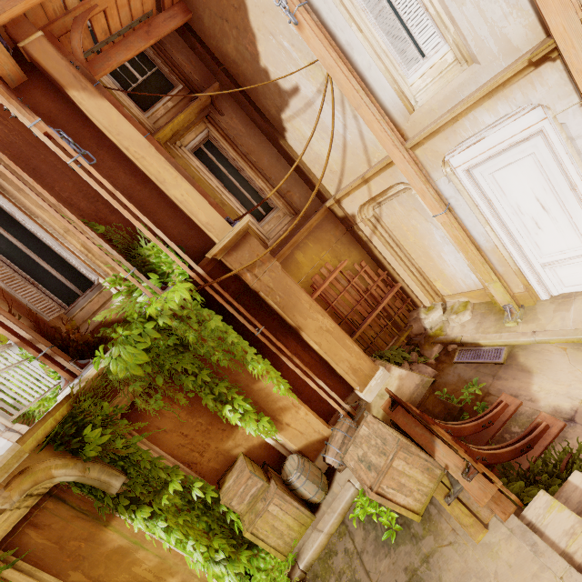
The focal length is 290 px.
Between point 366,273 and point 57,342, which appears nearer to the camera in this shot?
point 57,342

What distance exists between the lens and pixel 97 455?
438cm

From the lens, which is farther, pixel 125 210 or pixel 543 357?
pixel 543 357

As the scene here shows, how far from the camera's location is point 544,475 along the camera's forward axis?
4.37 meters

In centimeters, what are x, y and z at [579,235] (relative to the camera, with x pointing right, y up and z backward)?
(522, 101, -527)

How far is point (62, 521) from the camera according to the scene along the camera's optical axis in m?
4.54

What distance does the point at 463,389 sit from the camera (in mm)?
6324

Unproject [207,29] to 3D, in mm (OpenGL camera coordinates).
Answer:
(-1789, 5622, -6258)

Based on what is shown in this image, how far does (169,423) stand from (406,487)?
3877mm

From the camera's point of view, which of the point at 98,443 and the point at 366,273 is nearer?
the point at 98,443

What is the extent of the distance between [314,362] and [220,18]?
731cm

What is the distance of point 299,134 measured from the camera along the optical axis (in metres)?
6.86

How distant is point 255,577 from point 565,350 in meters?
6.85

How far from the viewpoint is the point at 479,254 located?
240 inches

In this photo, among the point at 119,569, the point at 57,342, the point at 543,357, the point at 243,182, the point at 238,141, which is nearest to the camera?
the point at 57,342

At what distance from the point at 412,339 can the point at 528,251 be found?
3591mm

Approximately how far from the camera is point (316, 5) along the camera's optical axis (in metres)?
4.93

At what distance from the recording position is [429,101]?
5.08m

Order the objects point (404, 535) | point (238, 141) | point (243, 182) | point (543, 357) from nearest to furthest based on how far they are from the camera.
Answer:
point (404, 535)
point (543, 357)
point (238, 141)
point (243, 182)

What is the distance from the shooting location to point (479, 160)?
5148 mm

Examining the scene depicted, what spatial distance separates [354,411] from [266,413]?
1.91 metres

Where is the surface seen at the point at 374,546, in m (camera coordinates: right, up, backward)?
(1.22, -3.75, -4.26)

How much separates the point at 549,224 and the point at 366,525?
20.2 ft
